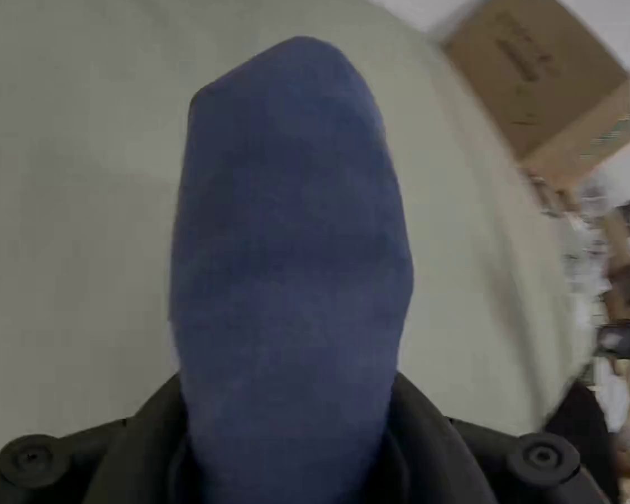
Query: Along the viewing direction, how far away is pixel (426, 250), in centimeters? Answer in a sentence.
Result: The estimated depth of pixel (426, 250) from the camera is 36.3 cm.
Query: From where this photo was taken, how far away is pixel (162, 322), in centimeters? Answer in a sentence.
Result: In camera coordinates, pixel (162, 322) has a depth of 18.4 cm.
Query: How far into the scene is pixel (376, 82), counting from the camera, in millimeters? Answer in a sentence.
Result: Measured from the camera, pixel (376, 82) is 494 mm away.
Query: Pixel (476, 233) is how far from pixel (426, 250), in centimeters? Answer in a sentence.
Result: The distance separating pixel (426, 250) and pixel (476, 233) is roughly 15.7 cm.
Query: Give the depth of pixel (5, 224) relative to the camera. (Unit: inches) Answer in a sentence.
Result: The camera is separated from pixel (5, 224) by 5.5 in.
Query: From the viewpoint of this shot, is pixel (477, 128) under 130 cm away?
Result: Yep
